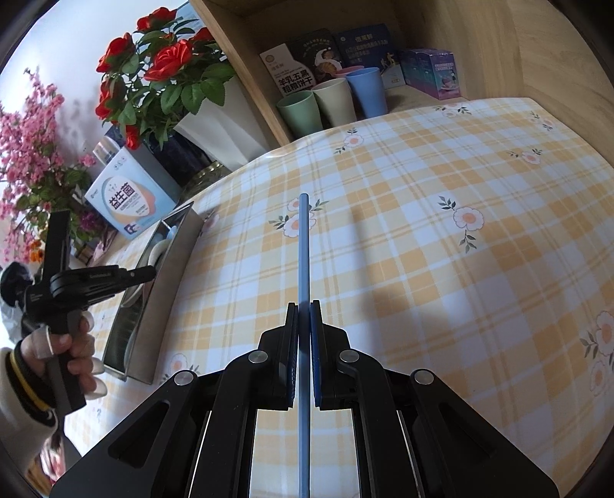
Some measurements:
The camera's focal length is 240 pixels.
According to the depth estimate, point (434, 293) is 0.152 meters from the camera.
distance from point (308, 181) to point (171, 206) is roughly 0.453 meters
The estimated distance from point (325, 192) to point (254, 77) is 0.233 meters.
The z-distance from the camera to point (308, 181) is 0.314 meters.
